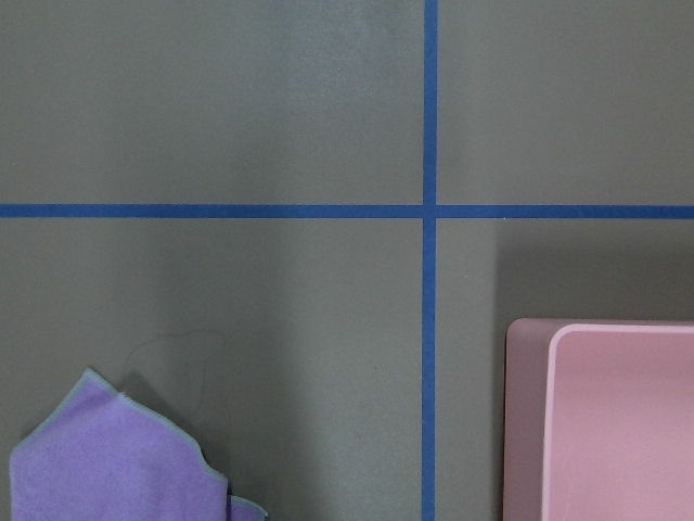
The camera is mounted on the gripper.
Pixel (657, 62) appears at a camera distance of 37.3 cm.
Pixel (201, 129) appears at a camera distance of 37.3 cm.
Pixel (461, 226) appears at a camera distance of 37.4 cm.
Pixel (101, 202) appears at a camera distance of 37.4 cm.
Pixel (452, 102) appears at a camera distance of 37.4 cm.
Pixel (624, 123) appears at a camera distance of 37.4 cm.
